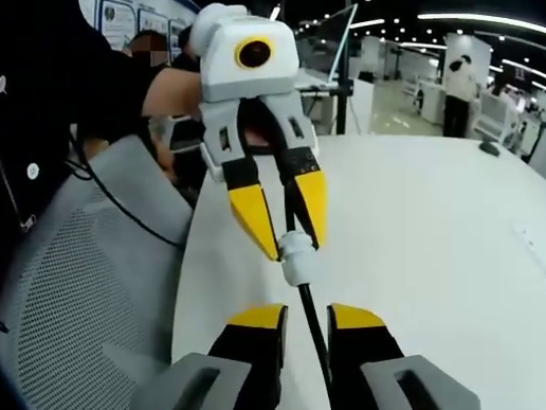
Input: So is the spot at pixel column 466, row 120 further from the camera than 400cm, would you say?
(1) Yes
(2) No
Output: 2
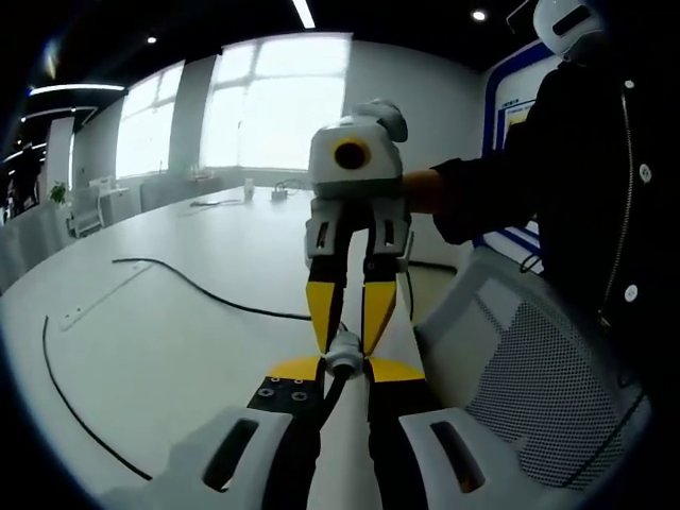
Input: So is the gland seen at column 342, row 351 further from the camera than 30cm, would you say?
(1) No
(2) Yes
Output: 1
